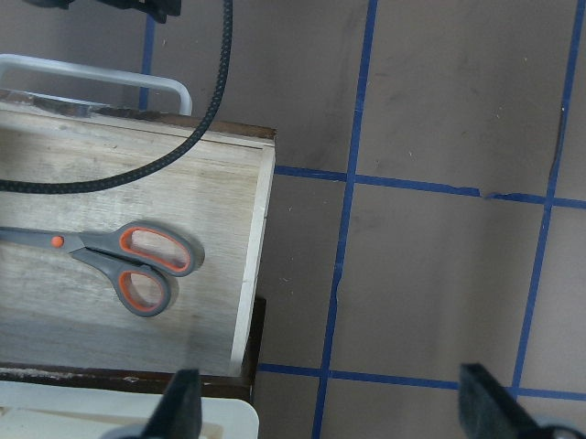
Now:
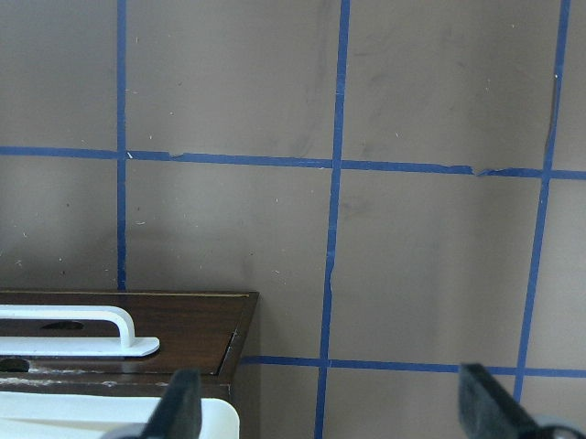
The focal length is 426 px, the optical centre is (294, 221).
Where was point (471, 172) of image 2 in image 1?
[478, 194]
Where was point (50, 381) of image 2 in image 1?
[71, 374]
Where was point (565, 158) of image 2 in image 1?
[567, 187]
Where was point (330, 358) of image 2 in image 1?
[331, 368]
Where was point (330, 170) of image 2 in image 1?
[344, 183]
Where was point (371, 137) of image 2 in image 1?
[385, 154]
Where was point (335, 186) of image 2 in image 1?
[348, 199]
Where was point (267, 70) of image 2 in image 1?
[290, 83]
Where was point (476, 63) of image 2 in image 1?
[489, 91]
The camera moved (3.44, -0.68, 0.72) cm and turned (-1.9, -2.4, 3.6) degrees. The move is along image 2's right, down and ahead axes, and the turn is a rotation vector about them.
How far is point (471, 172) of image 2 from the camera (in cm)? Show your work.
In image 1: (478, 194)
Lens distortion: small
Corrected for the turn = (478, 194) rotated by (1.9, 2.4, -3.6) degrees = (498, 167)
Parallax in x = 498 − 471 = 27 px
Pixels from centre = 498 − 294 = 204 px
Depth = (focal length × move right − pixels from centre × move ahead) / parallax = (426 × 3.44 − 204 × 0.72) / 27 = (1465.44 − 146.88) / 27 = 1318.56 / 27 = 48.8 cm
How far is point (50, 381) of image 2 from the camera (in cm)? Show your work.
In image 1: (71, 374)
Lens distortion: small
Corrected for the turn = (71, 374) rotated by (1.9, 2.4, -3.6) degrees = (105, 368)
Parallax in x = 105 − 50 = 55 px
Pixels from centre = 105 − 294 = -189 px
Depth = (focal length × move right − pixels from centre × move ahead) / parallax = (426 × 3.44 − (-189) × 0.72) / 55 = (1465.44 − (-136.08)) / 55 = 1601.52 / 55 = 29.1 cm
